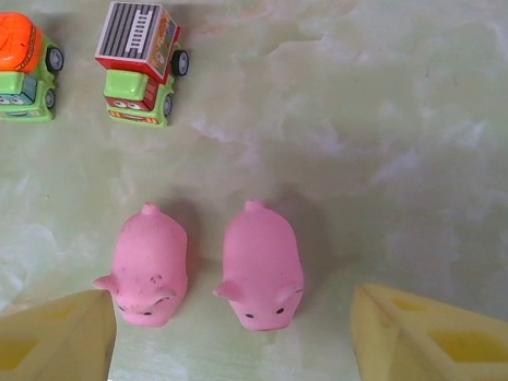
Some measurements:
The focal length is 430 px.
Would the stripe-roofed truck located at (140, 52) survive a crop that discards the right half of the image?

yes

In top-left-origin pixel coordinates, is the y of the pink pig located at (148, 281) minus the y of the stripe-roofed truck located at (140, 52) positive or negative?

positive

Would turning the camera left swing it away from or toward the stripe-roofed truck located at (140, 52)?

toward

